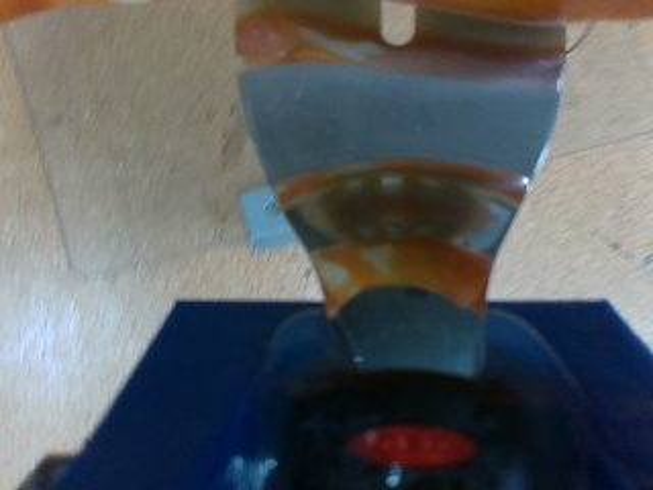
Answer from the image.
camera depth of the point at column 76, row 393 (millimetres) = 310
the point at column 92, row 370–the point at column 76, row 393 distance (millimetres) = 13
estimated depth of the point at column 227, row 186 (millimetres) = 329
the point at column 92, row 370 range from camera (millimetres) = 312
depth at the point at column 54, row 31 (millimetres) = 325
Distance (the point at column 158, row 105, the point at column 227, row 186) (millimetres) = 56
